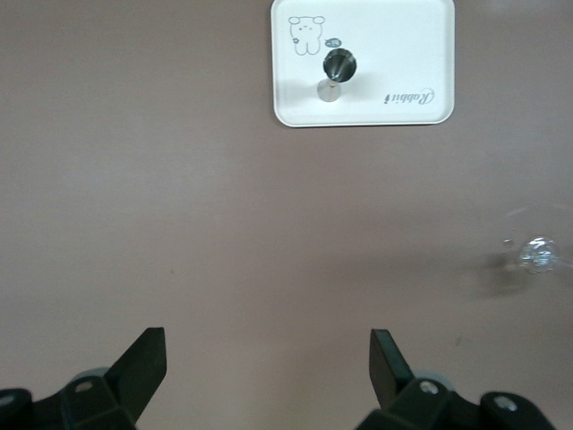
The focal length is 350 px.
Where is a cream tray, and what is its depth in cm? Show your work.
Position in the image: (394, 36)
Endpoints: (272, 64), (454, 64)
Apparent size = 454 - 272 = 182 px
Actual size ≈ 31.2 cm
Distance from the camera = focal length * actual size / apparent size = 350 * 31.2 / 182 = 60.0 cm
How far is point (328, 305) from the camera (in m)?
0.62
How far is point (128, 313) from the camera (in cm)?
61.3
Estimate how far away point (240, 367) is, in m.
0.63
